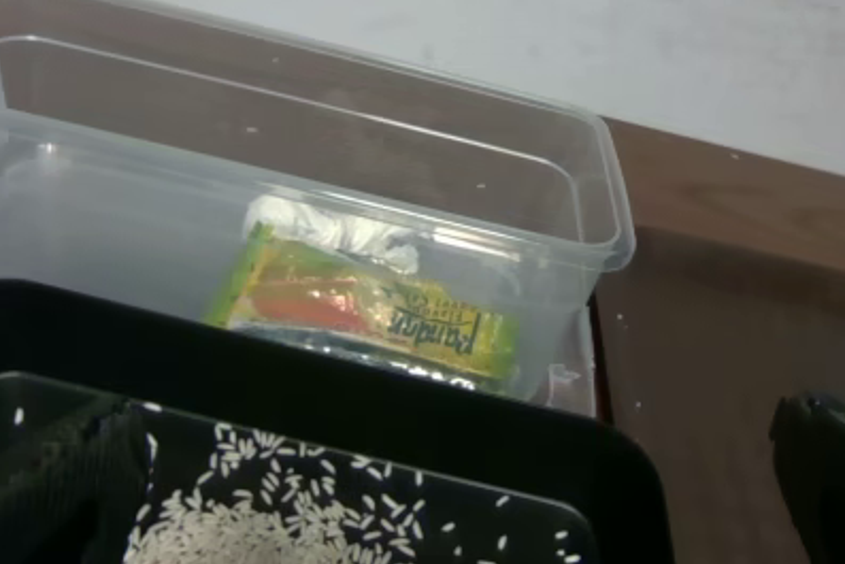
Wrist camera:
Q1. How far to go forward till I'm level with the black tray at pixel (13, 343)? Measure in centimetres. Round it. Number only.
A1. 14

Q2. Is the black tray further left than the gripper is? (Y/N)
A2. Y

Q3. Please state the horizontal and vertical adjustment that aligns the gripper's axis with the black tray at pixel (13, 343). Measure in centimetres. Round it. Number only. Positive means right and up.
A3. [-17, -10]

